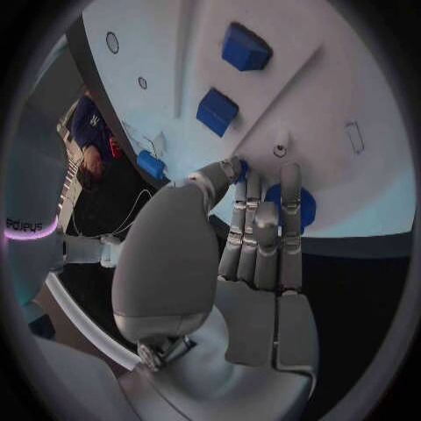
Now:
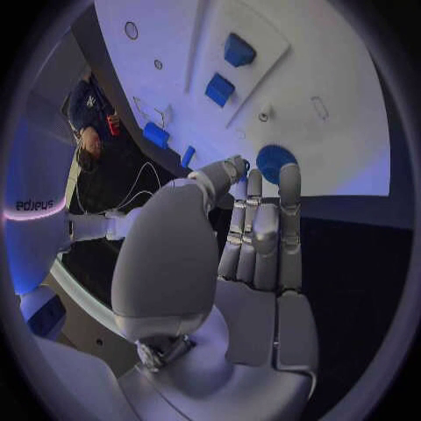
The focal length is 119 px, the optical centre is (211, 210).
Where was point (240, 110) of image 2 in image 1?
[246, 139]
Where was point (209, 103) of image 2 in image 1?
[204, 130]
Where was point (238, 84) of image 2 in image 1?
[243, 104]
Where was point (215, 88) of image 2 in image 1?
[210, 109]
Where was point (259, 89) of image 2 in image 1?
[274, 110]
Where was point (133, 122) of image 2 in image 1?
[129, 147]
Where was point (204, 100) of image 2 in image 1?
[198, 127]
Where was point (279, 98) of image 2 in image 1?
[302, 124]
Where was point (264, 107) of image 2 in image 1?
[280, 136]
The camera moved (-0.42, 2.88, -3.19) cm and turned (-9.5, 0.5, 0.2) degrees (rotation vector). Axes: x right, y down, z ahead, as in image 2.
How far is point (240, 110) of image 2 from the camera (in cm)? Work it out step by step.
Same point in image 1: (246, 139)
Lens distortion: too large to triangulate
Depth by eye ≈ 11.5 cm
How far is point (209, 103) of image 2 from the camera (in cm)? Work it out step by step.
Same point in image 1: (204, 130)
Lens distortion: too large to triangulate
Depth by eye ≈ 12.4 cm
